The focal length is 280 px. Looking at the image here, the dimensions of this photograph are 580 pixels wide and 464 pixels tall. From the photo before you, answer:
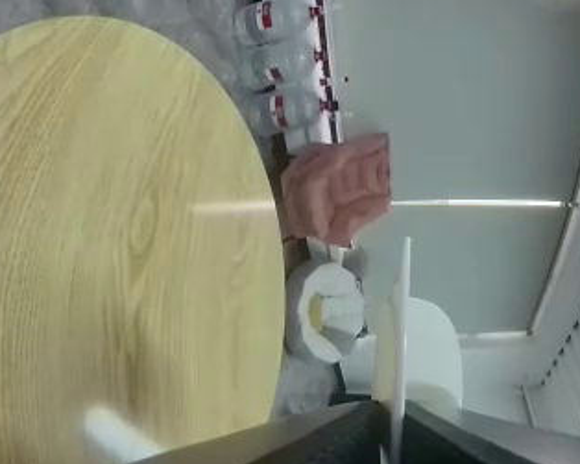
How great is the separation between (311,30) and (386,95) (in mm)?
682

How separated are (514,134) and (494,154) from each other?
228 millimetres

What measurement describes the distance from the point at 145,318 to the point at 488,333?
3.402m

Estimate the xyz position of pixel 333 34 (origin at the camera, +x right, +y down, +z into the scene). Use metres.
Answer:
(0.214, -1.392, 1.784)

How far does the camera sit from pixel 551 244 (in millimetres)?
1821

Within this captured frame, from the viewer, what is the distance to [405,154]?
2006 millimetres

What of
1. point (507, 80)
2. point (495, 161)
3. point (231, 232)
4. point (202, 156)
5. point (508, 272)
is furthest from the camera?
point (508, 272)

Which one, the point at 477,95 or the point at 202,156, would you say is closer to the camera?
the point at 202,156

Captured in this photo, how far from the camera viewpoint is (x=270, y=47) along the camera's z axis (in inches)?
64.78

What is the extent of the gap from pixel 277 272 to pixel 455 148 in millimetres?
1939

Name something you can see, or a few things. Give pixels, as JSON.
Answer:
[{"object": "plate", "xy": [398, 331]}, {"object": "table", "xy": [45, 257]}]

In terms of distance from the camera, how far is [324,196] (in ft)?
5.958

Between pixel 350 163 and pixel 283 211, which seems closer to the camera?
pixel 350 163

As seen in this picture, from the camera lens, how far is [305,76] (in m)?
1.712

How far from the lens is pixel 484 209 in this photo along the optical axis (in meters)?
1.952

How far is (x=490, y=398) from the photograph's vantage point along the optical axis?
8.175ft

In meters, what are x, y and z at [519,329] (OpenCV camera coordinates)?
(2.576, 1.113, 2.309)

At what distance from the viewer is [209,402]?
1.079 ft
